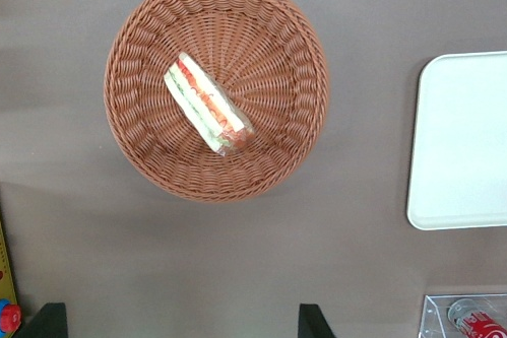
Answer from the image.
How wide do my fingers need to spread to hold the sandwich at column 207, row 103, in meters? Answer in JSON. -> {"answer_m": 0.052}
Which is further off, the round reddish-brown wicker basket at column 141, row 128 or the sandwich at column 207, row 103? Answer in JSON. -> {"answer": "round reddish-brown wicker basket"}
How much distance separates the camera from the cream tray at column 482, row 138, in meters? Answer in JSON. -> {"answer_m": 0.584}
